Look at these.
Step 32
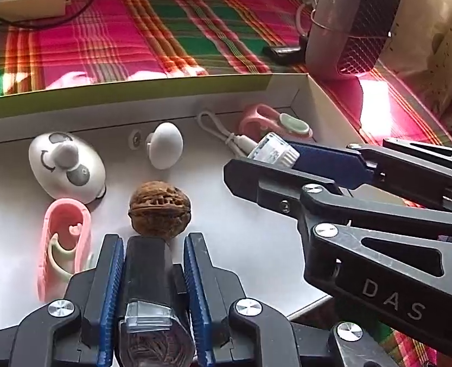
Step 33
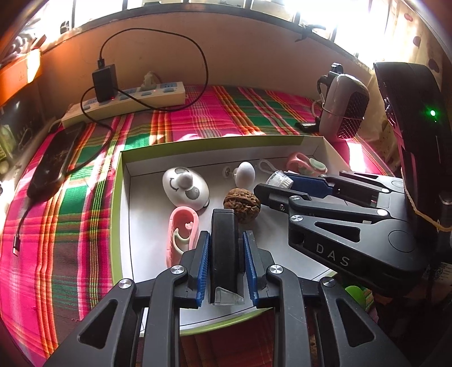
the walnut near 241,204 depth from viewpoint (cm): 13
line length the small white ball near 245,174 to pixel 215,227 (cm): 6
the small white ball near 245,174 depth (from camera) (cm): 15
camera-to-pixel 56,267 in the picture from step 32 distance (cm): 12
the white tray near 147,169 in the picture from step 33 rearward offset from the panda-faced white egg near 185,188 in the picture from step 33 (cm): 2
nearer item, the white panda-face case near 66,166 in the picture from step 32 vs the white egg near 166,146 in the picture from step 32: white panda-face case
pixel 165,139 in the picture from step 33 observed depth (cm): 20
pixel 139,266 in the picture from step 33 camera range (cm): 11
